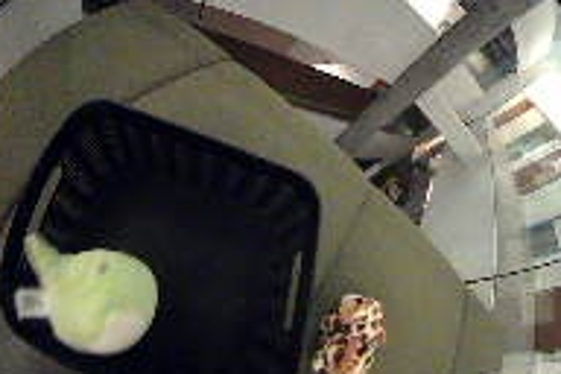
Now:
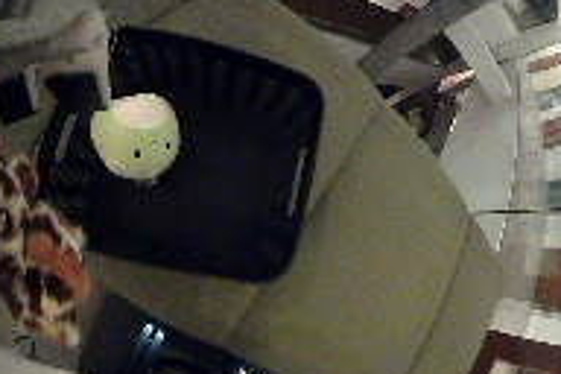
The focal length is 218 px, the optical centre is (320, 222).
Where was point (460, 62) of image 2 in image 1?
[431, 130]
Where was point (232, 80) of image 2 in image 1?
[220, 174]
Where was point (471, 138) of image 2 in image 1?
[449, 202]
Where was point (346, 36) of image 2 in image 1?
[323, 113]
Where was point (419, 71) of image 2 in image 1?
[394, 143]
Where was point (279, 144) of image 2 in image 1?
[271, 242]
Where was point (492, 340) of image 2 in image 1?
out of view
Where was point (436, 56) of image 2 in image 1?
[408, 127]
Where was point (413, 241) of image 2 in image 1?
[414, 326]
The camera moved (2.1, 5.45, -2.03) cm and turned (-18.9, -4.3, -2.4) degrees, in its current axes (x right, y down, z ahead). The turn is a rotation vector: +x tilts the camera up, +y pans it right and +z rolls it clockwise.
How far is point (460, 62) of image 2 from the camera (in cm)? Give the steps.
Match in image 1: (431, 130)
Lens distortion: too large to triangulate
Depth by eye ≈ 392.5 cm
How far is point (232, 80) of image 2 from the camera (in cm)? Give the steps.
Match in image 1: (220, 174)
Lens distortion: too large to triangulate
Depth by eye ≈ 29.7 cm
